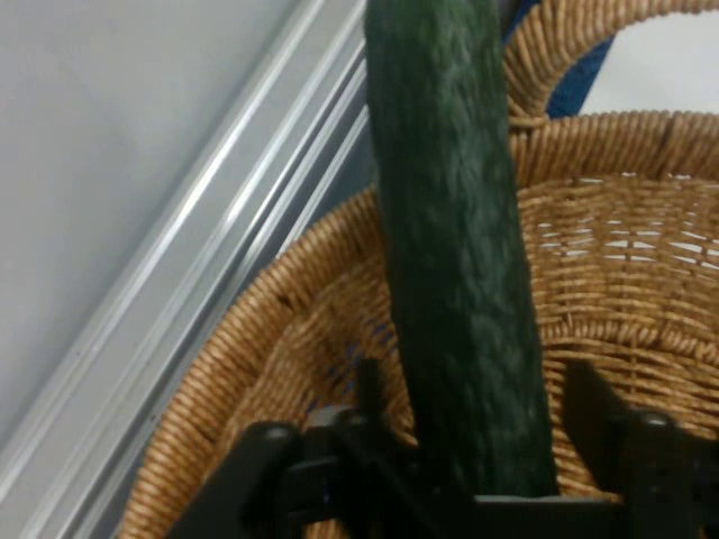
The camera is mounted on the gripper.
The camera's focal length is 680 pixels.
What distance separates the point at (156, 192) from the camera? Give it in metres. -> 0.359
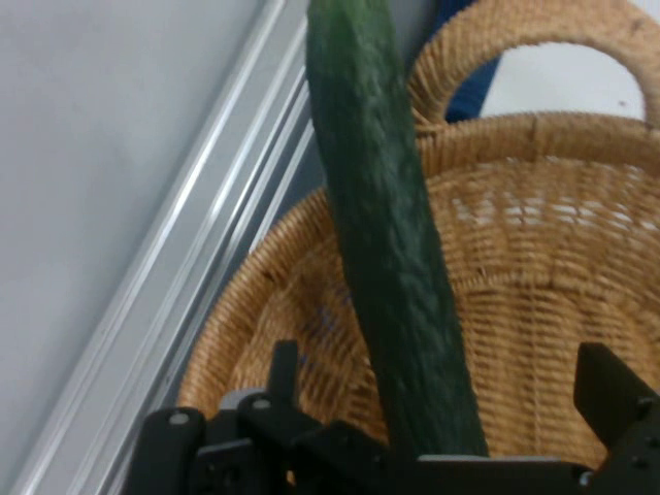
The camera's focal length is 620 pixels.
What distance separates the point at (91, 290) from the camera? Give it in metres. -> 0.387
